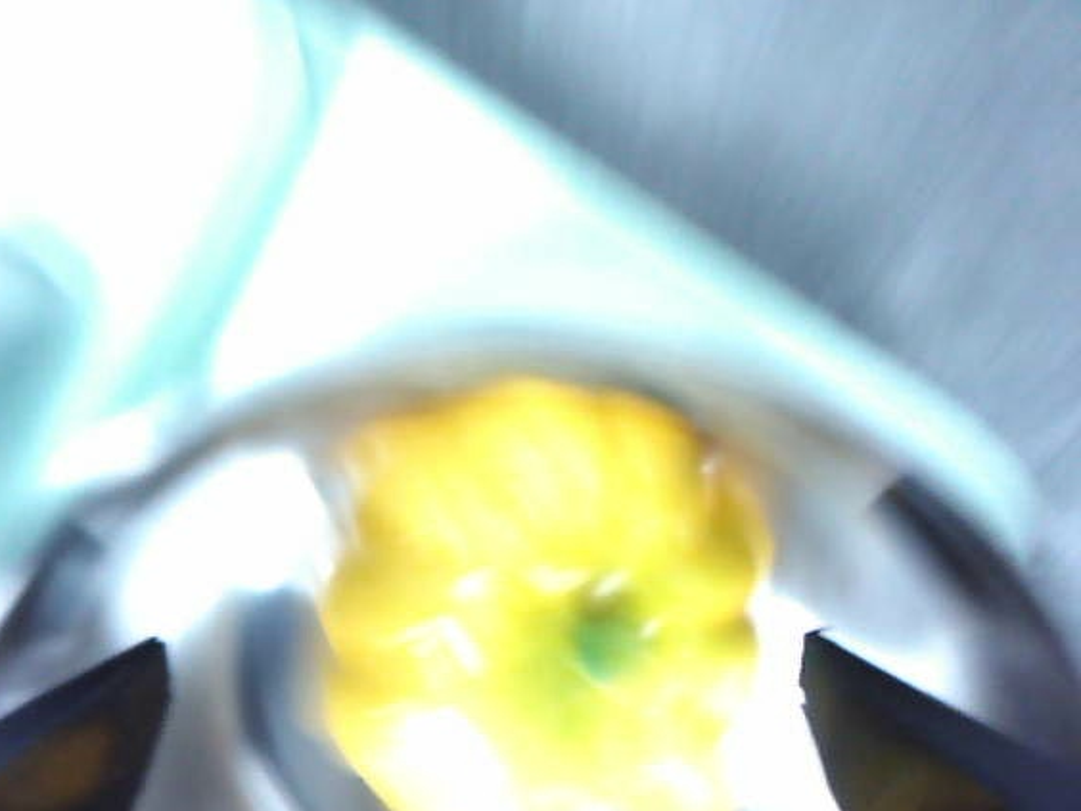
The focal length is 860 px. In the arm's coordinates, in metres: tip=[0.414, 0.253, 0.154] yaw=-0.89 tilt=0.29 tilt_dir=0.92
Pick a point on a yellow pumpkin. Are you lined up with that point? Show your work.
Yellow pumpkin: pixel (545, 620)
Where the gripper would land: (496, 628)
Gap right in the image ≈ 0.009 m
Gap up in the image ≈ 0.002 m
Image right, in the arm's axes = (cos(yaw), sin(yaw)) = (cos(-0.89), sin(-0.89)) = (0.629, -0.777)
Image up, in the arm's axes = (-sin(yaw), cos(yaw)) = (0.777, 0.629)
Move = gap right · image right + gap up · image up = 0.009 · (0.629, -0.777) + 0.002 · (0.777, 0.629) = (0.007, -0.006) m
New position = tip + move = (0.414, 0.253) + (0.007, -0.006) = (0.421, 0.247) m
Distance to move = √(0.007² + (-0.006)²) = 0.009 m
Lined up (within 0.02 m)? 0.009 < 0.02, so yes
